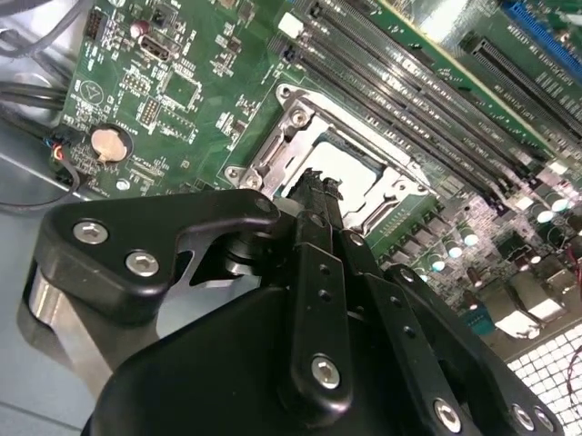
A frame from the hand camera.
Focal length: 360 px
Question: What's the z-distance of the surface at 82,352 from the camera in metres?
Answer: The surface at 82,352 sits 0.066 metres from the camera.

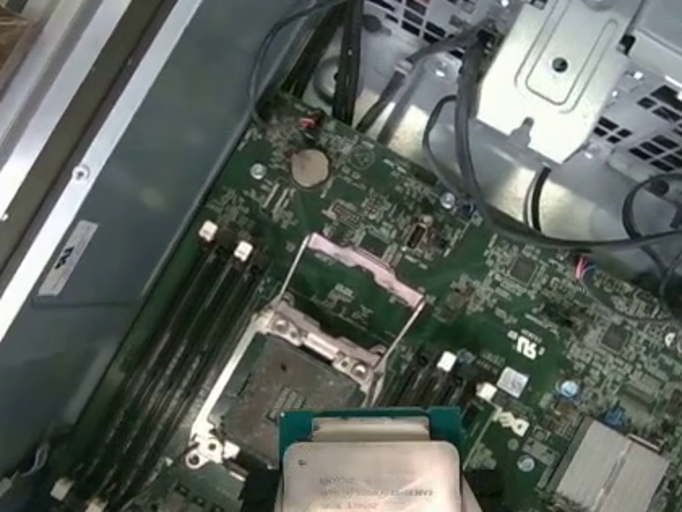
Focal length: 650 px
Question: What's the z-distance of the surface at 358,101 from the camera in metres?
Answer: The surface at 358,101 sits 0.359 metres from the camera.

